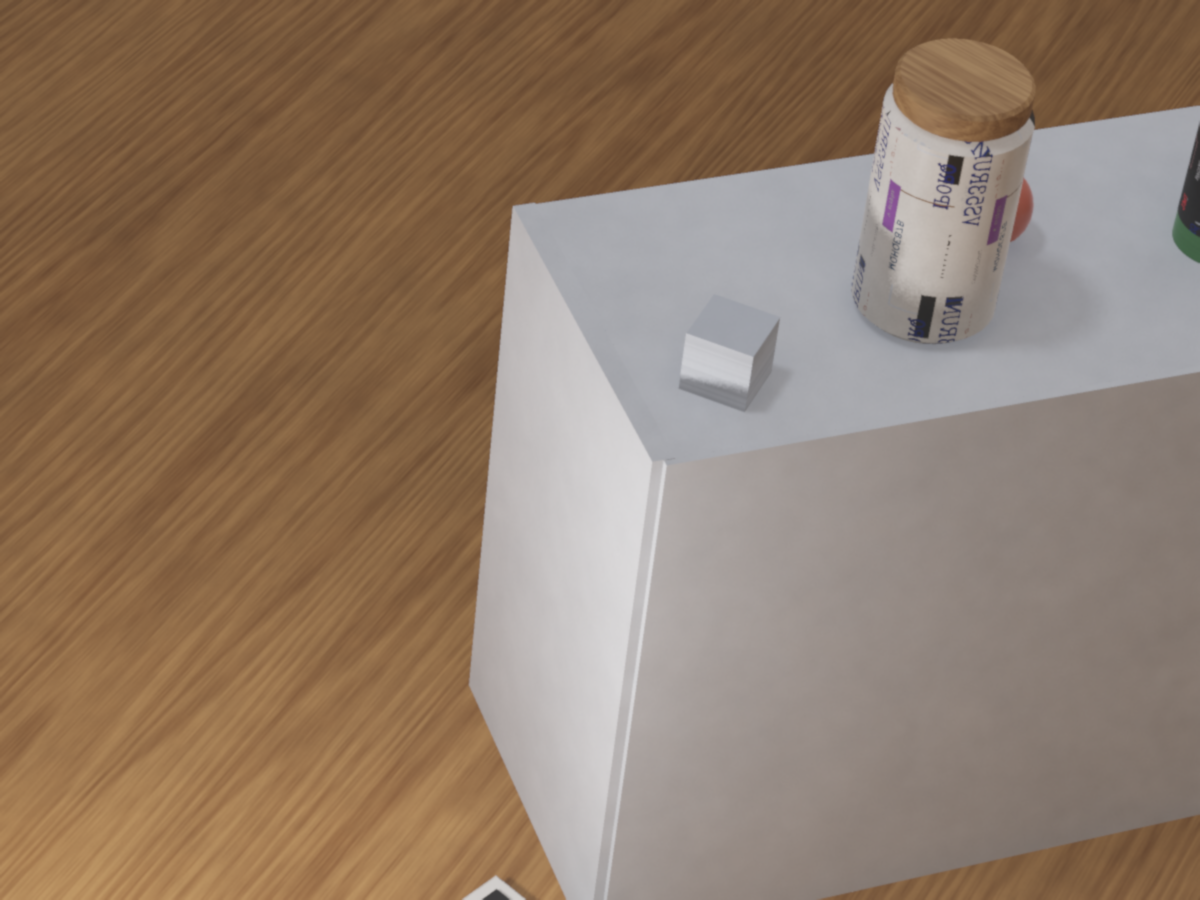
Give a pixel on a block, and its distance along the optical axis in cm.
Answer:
(729, 352), 158.3 cm

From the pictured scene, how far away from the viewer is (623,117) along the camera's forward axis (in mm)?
2358

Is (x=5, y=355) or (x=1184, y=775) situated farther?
(x=5, y=355)

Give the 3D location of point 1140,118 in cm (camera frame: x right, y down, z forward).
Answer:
(28.9, -17.7, 181.3)

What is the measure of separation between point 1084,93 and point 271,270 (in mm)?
624

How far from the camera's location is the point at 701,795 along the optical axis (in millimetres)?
1737

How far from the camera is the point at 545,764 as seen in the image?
1811mm

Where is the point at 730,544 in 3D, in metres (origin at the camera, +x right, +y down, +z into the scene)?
(0.062, 0.045, 1.619)

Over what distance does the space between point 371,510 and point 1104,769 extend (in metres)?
0.47

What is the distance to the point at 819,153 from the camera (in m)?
2.35

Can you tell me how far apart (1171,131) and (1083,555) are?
248mm

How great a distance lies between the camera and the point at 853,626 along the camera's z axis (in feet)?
5.55

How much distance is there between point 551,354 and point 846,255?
157mm

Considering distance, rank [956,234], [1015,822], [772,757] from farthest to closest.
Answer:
1. [1015,822]
2. [772,757]
3. [956,234]

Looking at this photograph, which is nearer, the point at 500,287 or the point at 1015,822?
the point at 1015,822

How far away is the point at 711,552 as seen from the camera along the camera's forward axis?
5.307 feet

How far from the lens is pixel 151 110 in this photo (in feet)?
7.59

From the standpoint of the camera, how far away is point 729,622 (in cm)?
165.6
